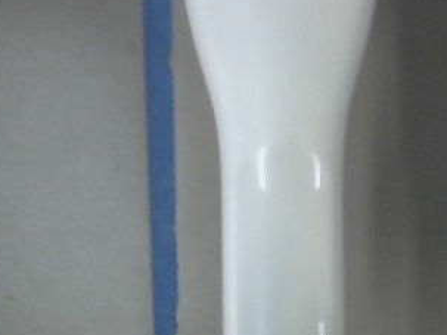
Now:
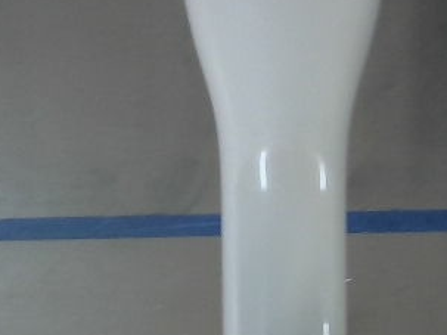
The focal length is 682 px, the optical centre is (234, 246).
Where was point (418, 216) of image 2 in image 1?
out of view
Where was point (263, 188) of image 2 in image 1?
moved
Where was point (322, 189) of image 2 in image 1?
moved
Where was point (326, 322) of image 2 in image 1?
moved
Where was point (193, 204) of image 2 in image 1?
out of view
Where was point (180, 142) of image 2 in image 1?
out of view
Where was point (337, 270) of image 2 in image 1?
moved
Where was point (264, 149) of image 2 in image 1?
moved
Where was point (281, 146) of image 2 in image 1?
moved
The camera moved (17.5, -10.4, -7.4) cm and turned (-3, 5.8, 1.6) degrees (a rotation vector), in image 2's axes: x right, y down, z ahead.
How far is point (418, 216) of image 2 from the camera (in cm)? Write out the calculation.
Same point in image 1: out of view, so can't triangulate
Depth by eye ≈ 29.5 cm
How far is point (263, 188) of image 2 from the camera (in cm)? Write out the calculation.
Same point in image 1: it moved, so can't triangulate
Depth by eye ≈ 12.4 cm
